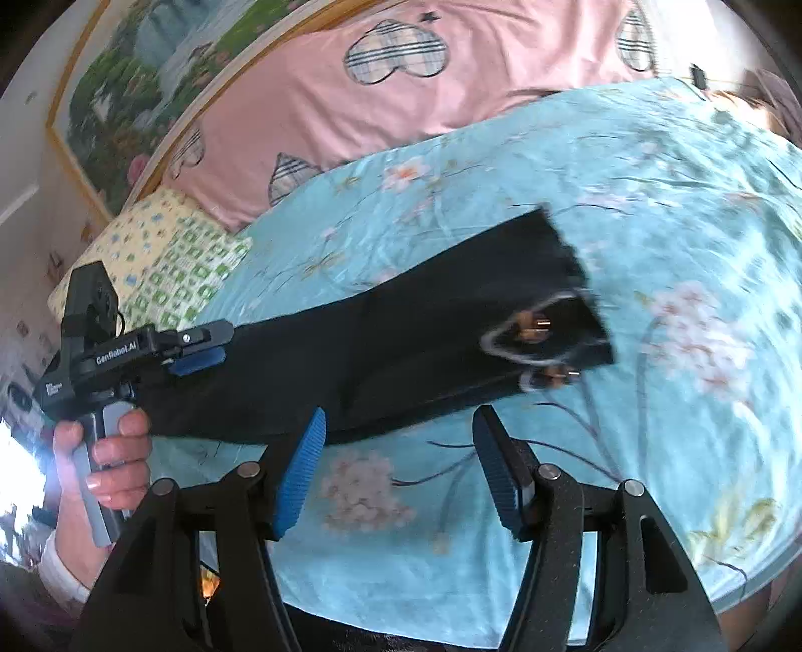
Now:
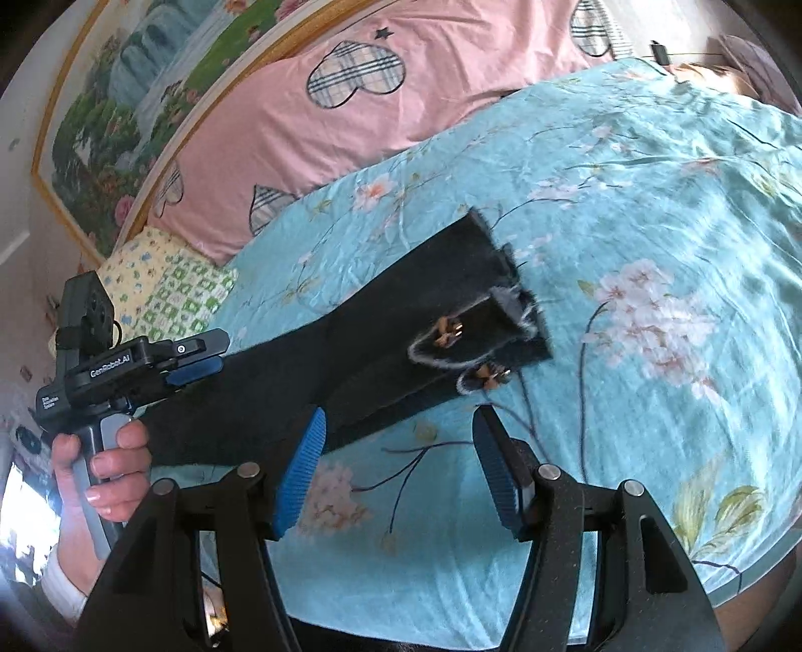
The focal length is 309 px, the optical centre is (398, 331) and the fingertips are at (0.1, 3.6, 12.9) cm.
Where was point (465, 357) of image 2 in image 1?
[548, 354]
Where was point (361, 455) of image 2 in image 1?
[402, 447]
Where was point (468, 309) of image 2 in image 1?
[547, 306]
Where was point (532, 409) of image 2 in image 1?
[595, 412]
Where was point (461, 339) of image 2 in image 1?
[546, 335]
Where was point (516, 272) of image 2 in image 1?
[584, 274]
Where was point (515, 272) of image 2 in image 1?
[583, 274]
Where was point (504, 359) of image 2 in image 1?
[573, 360]
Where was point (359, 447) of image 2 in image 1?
[397, 438]
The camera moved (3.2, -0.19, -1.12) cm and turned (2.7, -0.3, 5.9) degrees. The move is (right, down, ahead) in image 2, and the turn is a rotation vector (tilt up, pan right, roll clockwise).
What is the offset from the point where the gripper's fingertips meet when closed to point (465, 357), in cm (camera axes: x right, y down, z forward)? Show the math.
Same point in image 1: (548, 354)
Lens distortion: too large to triangulate
Depth ≈ 12.0 cm
Right of the camera = (x − centre x) × depth / focal length = (465 − 398) × 12.0 / 309 = 2.6 cm
Down from the camera = (y − centre y) × depth / focal length = (357 − 331) × 12.0 / 309 = 1.0 cm
From the fingertips = (right, down, depth) − fingertips = (2.6, 1.0, 12.0) − (0.1, 3.6, 12.9) = (2.5, -2.6, -0.9) cm
Would the fingertips close on that exact spot? no
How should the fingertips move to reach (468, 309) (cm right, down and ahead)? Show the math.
Same point in image 1: (547, 306)
Lens distortion: too large to triangulate
Depth ≈ 12.0 cm
Right of the camera = (x − centre x) × depth / focal length = (468 − 398) × 12.0 / 309 = 2.7 cm
Down from the camera = (y − centre y) × depth / focal length = (309 − 331) × 12.0 / 309 = -0.9 cm
From the fingertips = (right, down, depth) − fingertips = (2.7, -0.9, 12.0) − (0.1, 3.6, 12.9) = (2.6, -4.5, -0.9) cm
Would the fingertips close on that exact spot? no
